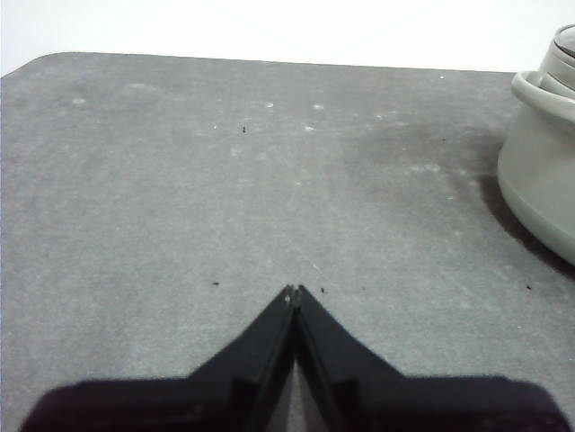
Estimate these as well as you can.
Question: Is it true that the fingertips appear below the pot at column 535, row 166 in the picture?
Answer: Yes

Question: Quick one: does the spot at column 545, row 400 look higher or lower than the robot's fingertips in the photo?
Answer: Lower

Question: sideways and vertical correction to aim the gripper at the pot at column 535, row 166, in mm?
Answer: Right 176 millimetres and up 0 millimetres

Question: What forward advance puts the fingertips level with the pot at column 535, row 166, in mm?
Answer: 189 millimetres

